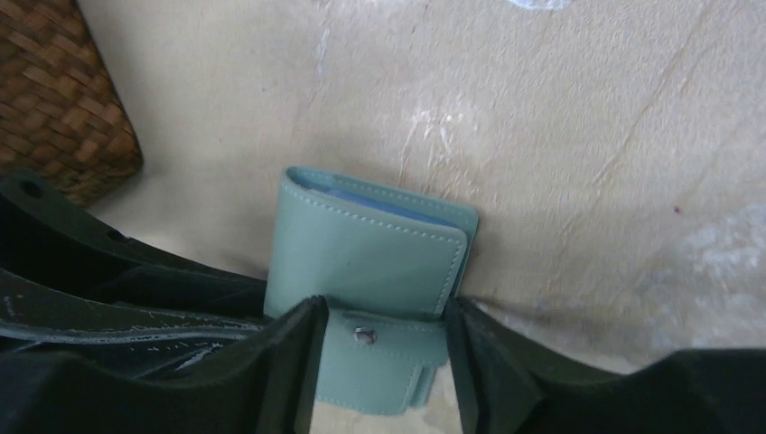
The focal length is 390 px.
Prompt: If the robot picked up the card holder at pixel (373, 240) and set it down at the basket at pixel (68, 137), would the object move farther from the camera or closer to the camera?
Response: Farther.

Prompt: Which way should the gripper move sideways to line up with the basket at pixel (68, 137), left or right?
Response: Left.

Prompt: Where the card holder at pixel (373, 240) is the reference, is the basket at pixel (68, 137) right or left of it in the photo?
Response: Left.

